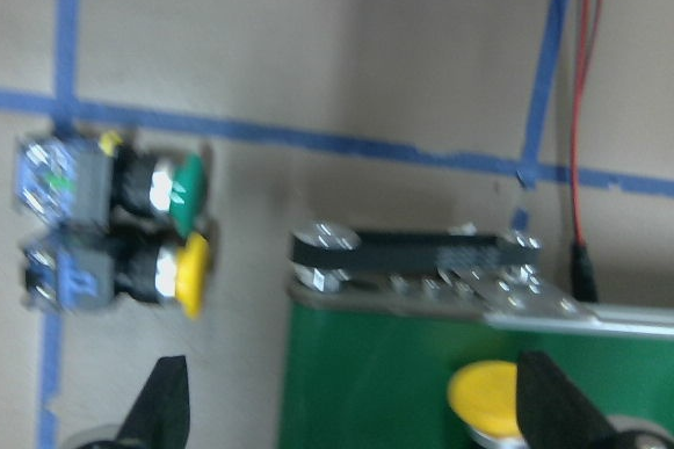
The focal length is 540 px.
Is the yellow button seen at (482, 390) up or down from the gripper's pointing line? Go down.
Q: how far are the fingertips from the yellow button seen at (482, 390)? 90 millimeters, roughly.
